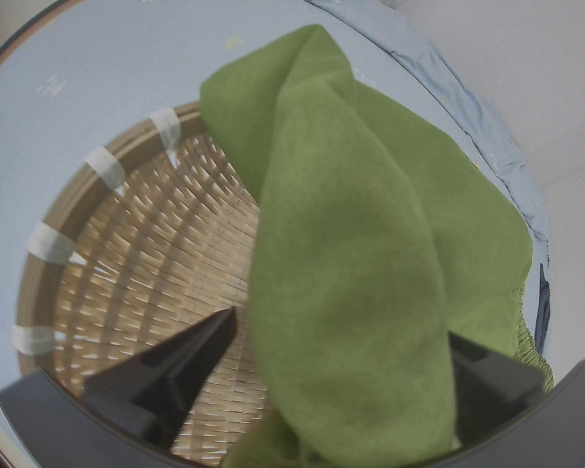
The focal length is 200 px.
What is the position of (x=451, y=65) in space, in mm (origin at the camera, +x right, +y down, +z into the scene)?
(424, -449, 313)

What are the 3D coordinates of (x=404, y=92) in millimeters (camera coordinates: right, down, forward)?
(208, -265, 278)

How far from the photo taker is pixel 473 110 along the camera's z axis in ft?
1.081

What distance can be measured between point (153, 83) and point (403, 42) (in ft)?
1.709

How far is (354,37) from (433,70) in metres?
0.223

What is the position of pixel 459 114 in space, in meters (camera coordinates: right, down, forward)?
(0.423, -0.297, 0.339)

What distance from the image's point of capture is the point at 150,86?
0.135 meters

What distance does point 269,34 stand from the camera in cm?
20.0

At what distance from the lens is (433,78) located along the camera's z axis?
320 millimetres

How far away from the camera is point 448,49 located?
12.39 inches

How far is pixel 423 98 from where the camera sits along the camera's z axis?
0.995ft

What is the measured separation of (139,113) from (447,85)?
2.028ft

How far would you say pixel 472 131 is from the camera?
34.7 cm

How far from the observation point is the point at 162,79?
0.459 ft

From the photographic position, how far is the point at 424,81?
12.77 inches
